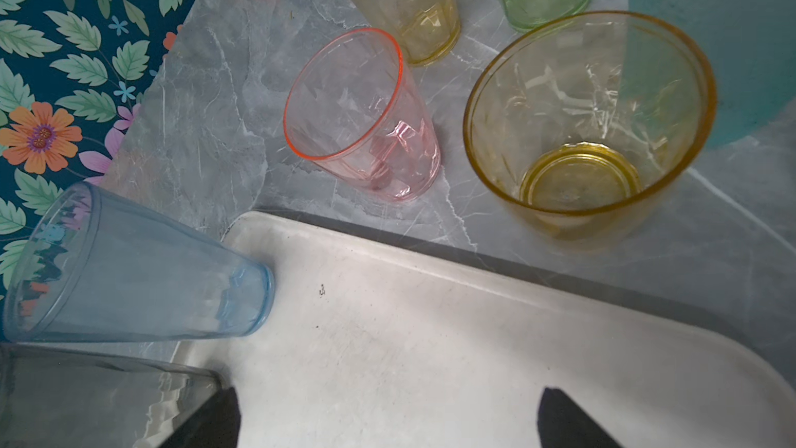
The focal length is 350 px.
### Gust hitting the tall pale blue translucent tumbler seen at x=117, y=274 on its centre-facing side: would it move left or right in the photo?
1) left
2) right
1) left

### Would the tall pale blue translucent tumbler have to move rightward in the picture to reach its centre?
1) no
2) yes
2) yes

